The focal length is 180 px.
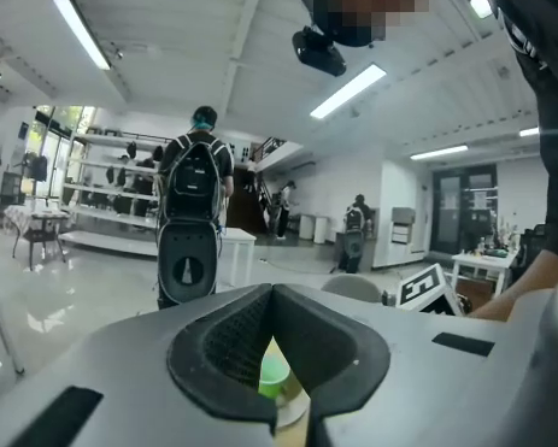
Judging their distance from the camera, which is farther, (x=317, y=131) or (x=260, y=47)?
(x=317, y=131)

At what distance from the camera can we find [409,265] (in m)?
3.981

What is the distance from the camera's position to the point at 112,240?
236.2 cm

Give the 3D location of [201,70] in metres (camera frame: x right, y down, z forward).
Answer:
(-1.043, -2.051, 1.818)

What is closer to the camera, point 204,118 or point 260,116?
point 204,118

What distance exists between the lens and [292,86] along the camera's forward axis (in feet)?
7.038

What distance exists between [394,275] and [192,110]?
5.021m

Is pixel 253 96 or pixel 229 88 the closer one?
pixel 229 88

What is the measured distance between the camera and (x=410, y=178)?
3861mm

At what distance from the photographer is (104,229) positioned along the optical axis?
265.4 centimetres

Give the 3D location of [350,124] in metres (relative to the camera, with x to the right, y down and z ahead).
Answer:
(1.390, -1.850, 3.052)

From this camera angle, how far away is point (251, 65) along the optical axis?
1559mm

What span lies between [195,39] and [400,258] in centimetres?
545.4

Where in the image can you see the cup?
(272, 374)

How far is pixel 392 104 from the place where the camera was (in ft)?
7.214

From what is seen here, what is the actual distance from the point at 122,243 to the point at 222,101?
2796 millimetres

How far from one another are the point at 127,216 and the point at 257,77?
2.819 m

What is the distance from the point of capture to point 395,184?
3.612 metres
